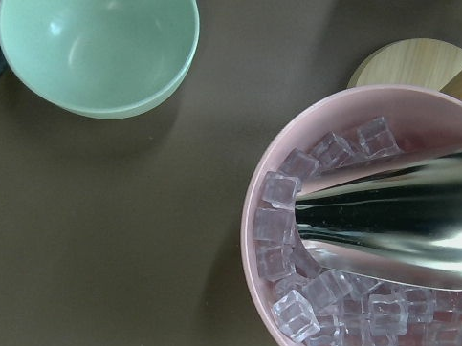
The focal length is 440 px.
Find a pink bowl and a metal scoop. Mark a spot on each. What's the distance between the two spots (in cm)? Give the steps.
Pink bowl: at (426, 118), depth ≈ 30.8 cm
Metal scoop: at (450, 220), depth ≈ 25.8 cm
Difference in the image plane ≈ 7.2 cm
Depth difference = 30.8 − 25.8 = 5.0 cm
Straight-line distance = √(difference in the image plane² + depth difference²) = √(7.2² + 5.0²) = 8.8 cm
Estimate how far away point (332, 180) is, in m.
0.29
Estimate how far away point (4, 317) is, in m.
0.32
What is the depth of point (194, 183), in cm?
35.5
